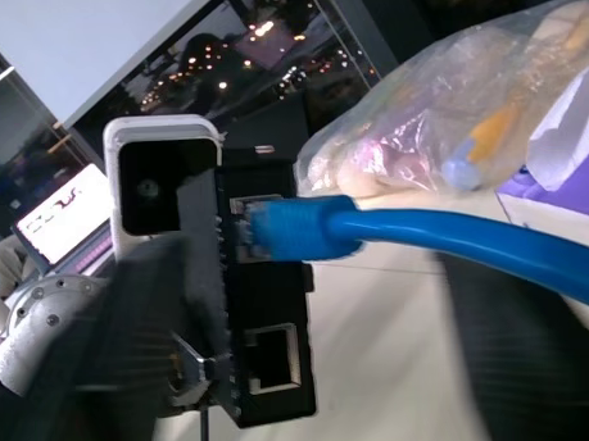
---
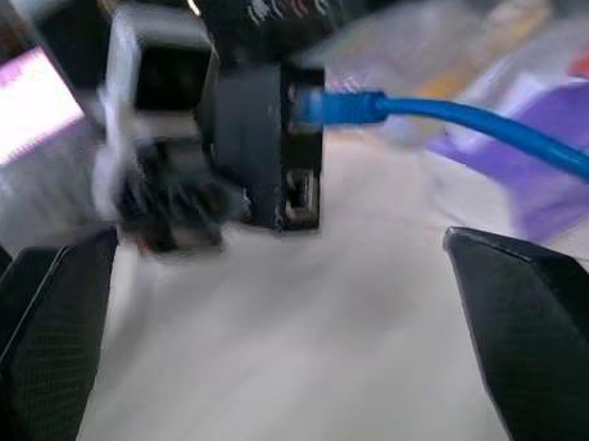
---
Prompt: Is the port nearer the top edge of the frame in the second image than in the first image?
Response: yes

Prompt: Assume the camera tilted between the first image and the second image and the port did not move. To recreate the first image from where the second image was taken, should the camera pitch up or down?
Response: up

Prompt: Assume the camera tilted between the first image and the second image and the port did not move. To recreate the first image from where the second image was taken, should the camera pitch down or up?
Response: up

